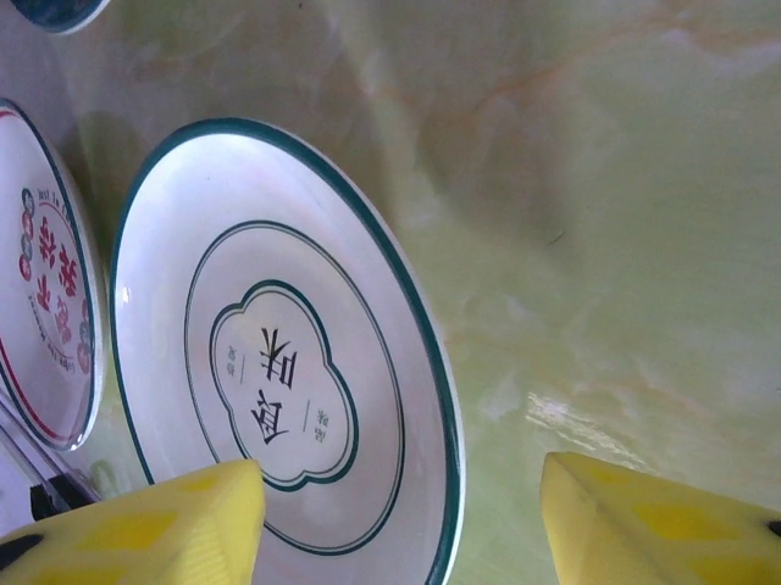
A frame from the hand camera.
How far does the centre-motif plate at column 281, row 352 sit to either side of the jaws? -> Maybe 41 mm to the left.
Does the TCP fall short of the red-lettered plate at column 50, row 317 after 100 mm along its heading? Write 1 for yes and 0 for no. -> 1
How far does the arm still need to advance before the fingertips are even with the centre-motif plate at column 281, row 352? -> Still 72 mm.
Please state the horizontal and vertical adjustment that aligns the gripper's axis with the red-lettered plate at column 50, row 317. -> Go 228 mm to the left and 72 mm down.
